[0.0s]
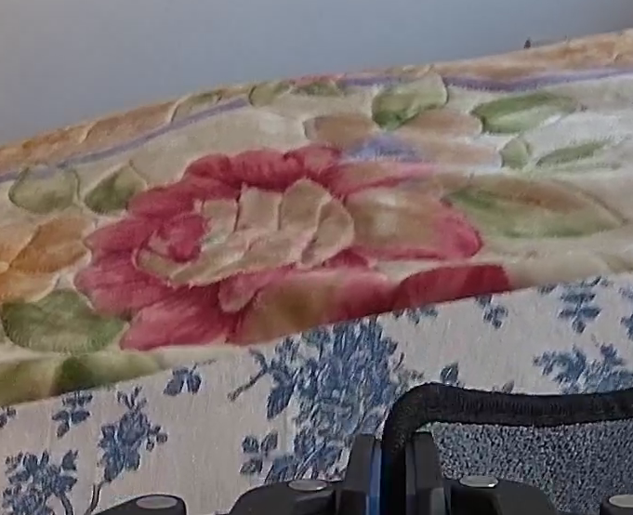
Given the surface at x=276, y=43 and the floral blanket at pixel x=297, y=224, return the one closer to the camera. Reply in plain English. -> Pretty sure it's the floral blanket at pixel x=297, y=224.
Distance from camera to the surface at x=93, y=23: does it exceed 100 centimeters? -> Yes.
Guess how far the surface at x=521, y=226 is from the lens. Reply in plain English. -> Looks like 41.5 centimeters.
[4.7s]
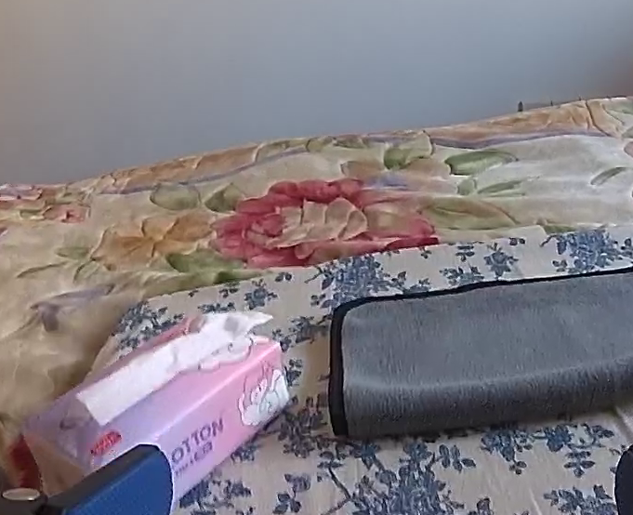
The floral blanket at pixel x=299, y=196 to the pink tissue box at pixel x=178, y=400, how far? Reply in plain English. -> roughly 54.1 centimeters
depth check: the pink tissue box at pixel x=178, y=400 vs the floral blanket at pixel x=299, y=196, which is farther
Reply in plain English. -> That's the floral blanket.
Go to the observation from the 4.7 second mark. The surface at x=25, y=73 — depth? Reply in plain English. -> Approximately 171.2 centimeters.
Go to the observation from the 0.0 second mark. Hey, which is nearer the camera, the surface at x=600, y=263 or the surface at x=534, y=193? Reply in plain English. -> The surface at x=600, y=263 is nearer.
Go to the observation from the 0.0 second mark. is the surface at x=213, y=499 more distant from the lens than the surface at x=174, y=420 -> No.
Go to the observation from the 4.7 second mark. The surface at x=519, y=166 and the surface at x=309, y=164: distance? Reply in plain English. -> It comes to 29.4 centimeters.
